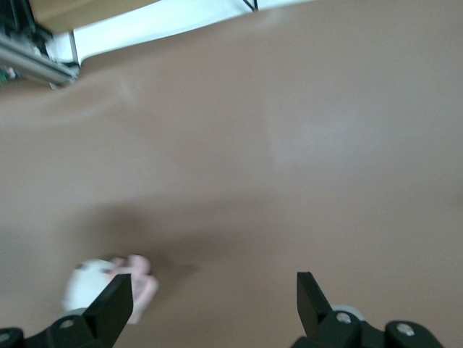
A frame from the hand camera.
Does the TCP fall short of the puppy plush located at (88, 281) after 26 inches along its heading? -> No
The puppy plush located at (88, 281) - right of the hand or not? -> No
